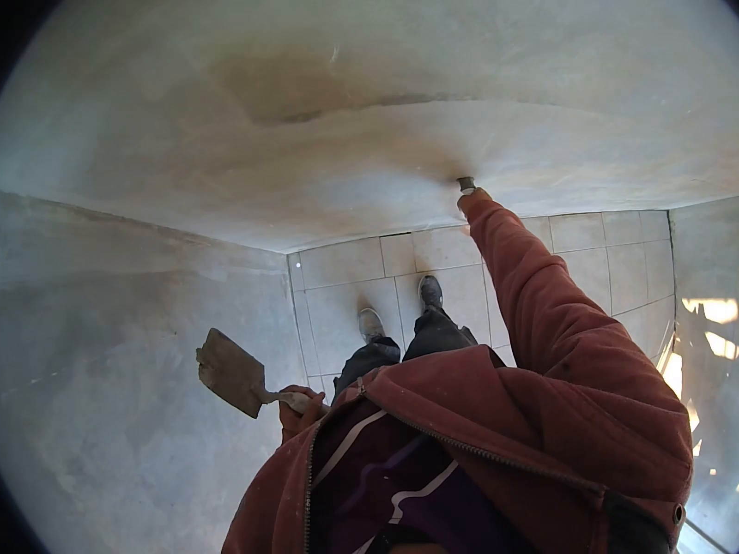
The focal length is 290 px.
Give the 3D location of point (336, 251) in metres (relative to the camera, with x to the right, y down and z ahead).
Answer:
(-0.145, -0.111, 1.243)

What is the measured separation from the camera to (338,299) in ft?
4.109

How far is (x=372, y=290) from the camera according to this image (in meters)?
1.248

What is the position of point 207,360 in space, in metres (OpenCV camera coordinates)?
(-0.201, 0.100, 0.299)

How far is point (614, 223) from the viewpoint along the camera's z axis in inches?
45.58

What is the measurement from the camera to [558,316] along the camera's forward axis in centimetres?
19.1

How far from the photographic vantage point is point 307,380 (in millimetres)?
1259

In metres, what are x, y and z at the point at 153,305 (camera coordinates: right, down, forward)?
(-0.413, 0.050, 0.423)

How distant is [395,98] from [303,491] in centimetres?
36.5

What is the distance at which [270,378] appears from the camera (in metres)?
0.874

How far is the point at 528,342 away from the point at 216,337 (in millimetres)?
372

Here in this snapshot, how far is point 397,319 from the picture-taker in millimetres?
1217

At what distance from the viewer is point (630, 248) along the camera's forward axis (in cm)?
113.9

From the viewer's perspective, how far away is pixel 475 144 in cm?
37.6
